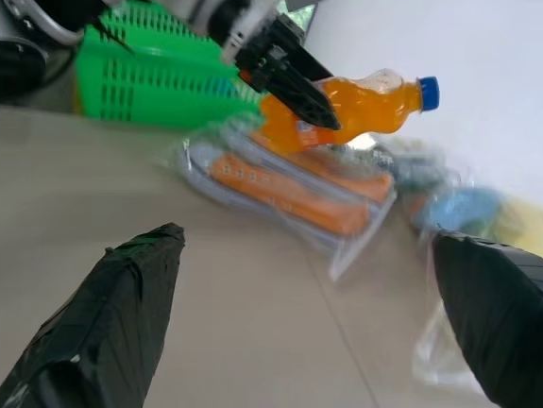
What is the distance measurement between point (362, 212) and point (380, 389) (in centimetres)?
22.4

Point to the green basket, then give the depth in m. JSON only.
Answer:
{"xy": [149, 66], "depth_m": 0.533}

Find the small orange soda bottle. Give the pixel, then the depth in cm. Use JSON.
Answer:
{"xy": [349, 107], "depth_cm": 34.3}

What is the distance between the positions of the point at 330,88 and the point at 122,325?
1.020ft

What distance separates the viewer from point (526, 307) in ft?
0.216

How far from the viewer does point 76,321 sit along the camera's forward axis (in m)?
0.058

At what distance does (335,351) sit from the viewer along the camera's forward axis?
0.379m

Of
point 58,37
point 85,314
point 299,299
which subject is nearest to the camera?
point 85,314

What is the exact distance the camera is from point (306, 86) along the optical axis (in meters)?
0.314

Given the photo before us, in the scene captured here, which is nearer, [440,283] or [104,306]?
[104,306]

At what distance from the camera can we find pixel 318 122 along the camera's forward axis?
0.341 metres

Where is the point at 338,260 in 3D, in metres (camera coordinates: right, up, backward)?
(0.086, -0.073, -0.481)

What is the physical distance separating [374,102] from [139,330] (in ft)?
1.057

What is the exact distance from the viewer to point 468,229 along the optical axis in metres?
0.512

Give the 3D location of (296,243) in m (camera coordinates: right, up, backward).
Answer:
(0.032, -0.051, -0.484)

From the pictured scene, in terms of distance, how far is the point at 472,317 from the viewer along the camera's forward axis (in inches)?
3.20

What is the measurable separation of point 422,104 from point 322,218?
0.622ft

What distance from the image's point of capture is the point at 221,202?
49.5 cm

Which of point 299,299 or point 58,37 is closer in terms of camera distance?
point 58,37
